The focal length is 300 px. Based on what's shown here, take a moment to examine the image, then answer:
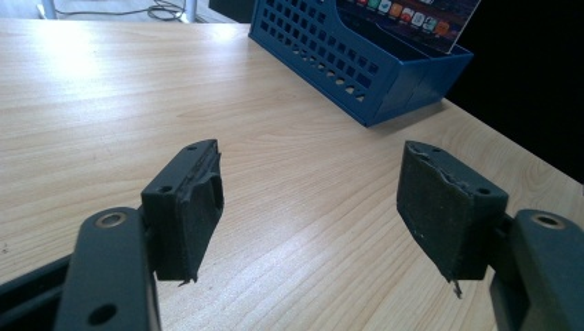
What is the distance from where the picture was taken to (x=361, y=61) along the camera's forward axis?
0.359 m

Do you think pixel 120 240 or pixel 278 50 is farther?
pixel 278 50

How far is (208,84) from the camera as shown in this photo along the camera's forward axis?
339 mm

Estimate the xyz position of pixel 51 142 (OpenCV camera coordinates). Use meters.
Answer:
(-0.175, -0.016, 0.216)

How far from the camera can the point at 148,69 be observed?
1.059 ft

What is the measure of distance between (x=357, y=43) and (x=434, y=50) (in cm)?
18.2

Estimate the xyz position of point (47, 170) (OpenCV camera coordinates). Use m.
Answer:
(-0.163, 0.004, 0.199)

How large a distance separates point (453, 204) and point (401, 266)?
0.172 meters

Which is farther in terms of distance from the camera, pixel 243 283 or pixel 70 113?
pixel 70 113

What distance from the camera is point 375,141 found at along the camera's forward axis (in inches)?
14.07

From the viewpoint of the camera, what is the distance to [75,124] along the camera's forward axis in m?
0.236

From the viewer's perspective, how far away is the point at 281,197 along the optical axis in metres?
0.245

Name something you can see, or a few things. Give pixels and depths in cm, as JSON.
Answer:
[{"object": "rack", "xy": [358, 62], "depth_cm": 35.8}]

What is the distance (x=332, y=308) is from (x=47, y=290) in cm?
16.3

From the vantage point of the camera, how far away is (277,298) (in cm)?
18.2

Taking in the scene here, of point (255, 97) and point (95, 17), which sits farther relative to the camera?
point (95, 17)

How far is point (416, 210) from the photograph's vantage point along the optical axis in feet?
0.308

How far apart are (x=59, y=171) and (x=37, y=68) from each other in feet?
0.456
